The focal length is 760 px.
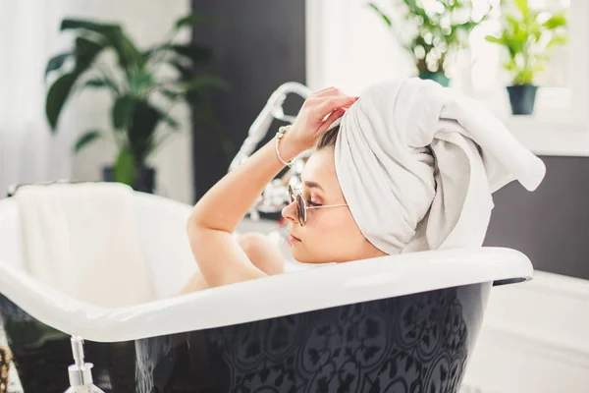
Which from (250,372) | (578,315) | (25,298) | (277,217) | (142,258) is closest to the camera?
(250,372)

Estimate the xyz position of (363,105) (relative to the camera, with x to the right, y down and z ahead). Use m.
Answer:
(0.12, -0.16, 1.31)

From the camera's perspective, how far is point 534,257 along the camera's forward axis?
2.40 m

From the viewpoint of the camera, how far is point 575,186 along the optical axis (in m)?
2.27

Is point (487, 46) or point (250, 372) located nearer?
point (250, 372)

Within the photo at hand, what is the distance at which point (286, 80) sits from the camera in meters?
3.51

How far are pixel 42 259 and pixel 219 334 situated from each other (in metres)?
1.40

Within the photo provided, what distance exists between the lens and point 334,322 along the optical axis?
118 cm

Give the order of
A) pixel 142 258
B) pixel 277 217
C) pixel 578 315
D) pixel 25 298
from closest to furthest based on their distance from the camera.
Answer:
pixel 25 298, pixel 578 315, pixel 142 258, pixel 277 217

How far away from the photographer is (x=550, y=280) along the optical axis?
7.61 ft

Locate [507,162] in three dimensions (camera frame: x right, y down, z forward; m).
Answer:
(0.35, -0.06, 1.26)

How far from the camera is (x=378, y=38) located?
3.24 metres

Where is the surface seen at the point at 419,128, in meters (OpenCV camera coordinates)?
(0.21, -0.11, 1.27)

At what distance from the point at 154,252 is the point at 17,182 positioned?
1.34m

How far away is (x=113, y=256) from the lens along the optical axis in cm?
257

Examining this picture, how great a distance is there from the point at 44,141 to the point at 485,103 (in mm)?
2144

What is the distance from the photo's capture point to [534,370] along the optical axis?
2.33 meters

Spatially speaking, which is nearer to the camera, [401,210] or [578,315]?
[401,210]

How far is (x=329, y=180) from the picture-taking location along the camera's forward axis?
1.36 meters

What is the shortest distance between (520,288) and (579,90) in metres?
0.64

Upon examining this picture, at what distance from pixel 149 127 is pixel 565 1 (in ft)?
6.36

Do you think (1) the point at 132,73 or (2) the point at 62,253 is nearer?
(2) the point at 62,253

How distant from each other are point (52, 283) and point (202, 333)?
1.38 m
